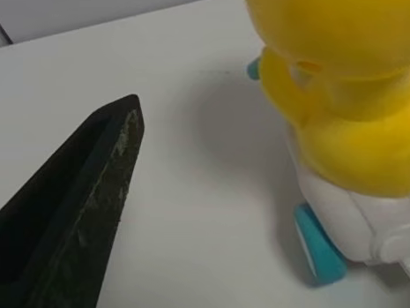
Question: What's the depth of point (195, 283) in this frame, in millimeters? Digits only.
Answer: 194

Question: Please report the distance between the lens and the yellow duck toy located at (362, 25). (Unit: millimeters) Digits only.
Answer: 107

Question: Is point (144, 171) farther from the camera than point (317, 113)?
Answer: Yes

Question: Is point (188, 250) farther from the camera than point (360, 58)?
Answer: Yes

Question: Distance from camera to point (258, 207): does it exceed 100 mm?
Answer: Yes

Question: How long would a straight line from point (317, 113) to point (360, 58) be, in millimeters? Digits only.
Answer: 39

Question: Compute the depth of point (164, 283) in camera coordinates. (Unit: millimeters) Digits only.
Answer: 197

